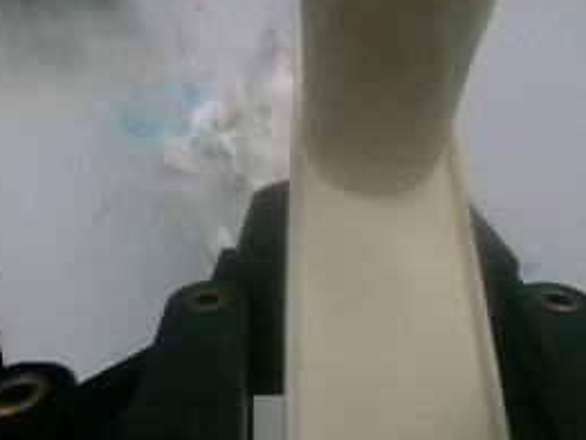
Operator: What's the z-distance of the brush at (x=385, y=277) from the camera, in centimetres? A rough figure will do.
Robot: Approximately 8cm
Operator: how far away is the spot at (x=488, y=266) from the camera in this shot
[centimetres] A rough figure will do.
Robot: Approximately 8cm
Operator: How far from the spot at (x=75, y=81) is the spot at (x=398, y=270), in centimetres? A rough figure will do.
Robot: Approximately 27cm
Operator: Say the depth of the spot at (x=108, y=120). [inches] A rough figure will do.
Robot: Approximately 11in
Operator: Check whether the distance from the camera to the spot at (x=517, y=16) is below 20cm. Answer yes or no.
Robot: No
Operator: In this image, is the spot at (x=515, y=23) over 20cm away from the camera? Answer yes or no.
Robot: Yes
